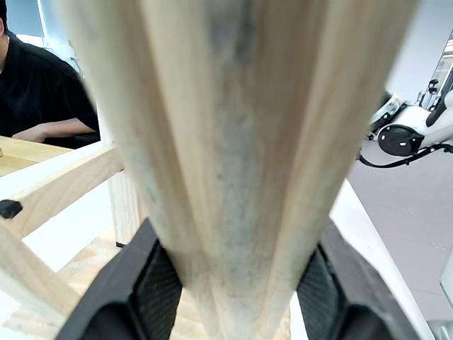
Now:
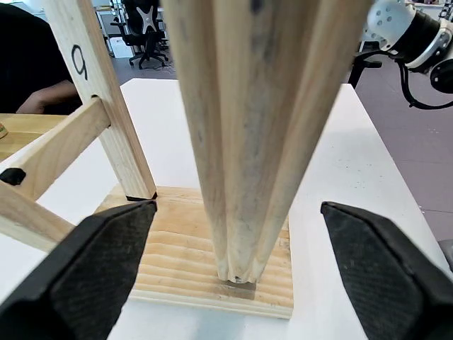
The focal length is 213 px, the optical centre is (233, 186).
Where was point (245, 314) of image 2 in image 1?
out of view
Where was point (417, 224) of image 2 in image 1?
[406, 303]
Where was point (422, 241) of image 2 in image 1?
[413, 321]
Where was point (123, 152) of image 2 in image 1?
[128, 197]
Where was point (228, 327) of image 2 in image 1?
out of view
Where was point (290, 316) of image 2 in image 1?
out of view
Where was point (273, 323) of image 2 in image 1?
out of view
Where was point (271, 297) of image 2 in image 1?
out of view
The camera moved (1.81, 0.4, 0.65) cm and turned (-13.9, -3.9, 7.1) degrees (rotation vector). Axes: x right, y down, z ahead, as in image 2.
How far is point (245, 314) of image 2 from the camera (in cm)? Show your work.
Same point in image 1: out of view, so can't triangulate
Depth ≈ 19.0 cm
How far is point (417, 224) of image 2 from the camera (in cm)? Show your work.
Same point in image 1: (406, 303)
Lens distortion: small
Without the rotation = (406, 303) rotated by (13.9, 3.9, -7.1) degrees = (425, 226)
Parallax in x = 425 − 417 = 8 px, too small to triangulate
Depth ≈ 25.9 cm
